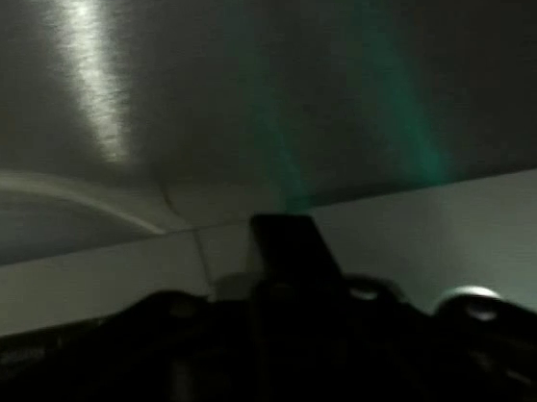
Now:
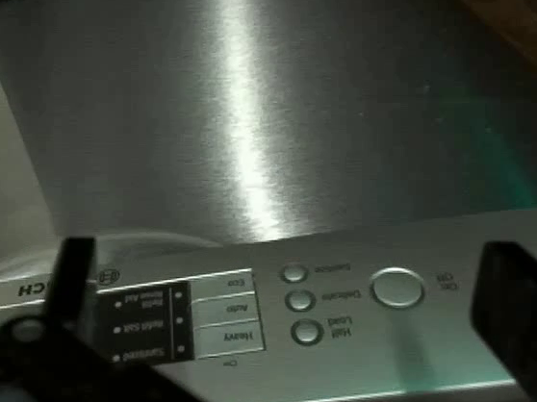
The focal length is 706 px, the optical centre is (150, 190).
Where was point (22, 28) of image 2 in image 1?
out of view
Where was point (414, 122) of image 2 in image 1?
out of view
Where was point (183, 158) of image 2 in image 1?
[36, 20]
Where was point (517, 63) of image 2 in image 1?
out of view
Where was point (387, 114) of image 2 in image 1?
out of view
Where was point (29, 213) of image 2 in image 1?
out of view
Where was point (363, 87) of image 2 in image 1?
out of view
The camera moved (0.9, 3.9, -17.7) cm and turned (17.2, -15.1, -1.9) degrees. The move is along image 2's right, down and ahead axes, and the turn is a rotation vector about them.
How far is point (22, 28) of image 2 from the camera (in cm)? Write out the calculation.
Match in image 1: out of view, so can't triangulate
Estimated depth ≈ 81.7 cm
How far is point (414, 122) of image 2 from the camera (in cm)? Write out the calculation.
Match in image 1: out of view, so can't triangulate
Estimated depth ≈ 43.1 cm
